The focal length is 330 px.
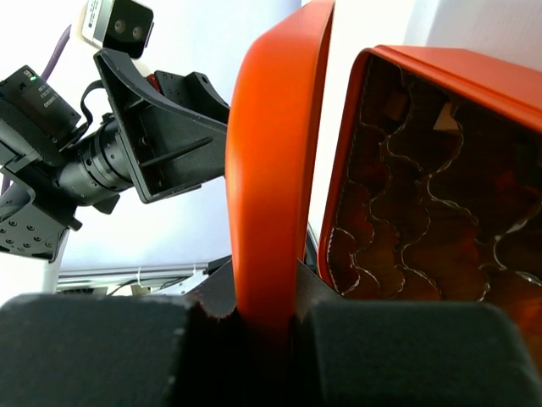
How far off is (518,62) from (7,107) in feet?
1.048

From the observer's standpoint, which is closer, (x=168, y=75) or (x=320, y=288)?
(x=320, y=288)

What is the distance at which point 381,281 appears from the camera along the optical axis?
21.6 cm

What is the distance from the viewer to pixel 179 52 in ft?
1.839

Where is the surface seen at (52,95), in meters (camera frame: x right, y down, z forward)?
(-0.172, -0.084, 0.257)

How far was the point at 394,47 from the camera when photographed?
176 millimetres

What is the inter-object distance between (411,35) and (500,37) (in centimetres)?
8.5

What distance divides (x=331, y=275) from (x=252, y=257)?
0.231m

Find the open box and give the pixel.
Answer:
[424,212]

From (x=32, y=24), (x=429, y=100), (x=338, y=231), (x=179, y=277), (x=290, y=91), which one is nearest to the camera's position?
(x=290, y=91)

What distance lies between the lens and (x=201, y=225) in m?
0.767

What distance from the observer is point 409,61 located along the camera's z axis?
153mm

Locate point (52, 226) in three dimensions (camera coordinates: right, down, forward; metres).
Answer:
(-0.194, 0.021, 0.290)

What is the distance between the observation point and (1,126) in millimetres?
244

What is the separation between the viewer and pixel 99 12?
0.241 metres

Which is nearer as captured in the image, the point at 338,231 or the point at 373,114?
the point at 373,114

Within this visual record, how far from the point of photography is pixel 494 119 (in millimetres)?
128
